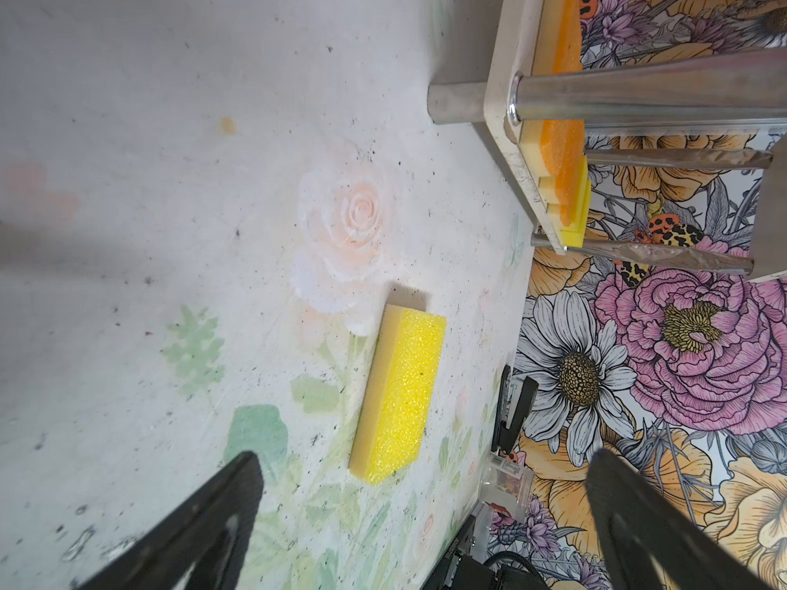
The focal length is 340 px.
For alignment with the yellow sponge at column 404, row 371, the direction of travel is left.
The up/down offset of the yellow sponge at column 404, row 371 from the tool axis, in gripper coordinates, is 74 mm down.
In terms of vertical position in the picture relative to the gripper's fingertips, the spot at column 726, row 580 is further down.
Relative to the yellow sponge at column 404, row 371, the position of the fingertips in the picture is lower.
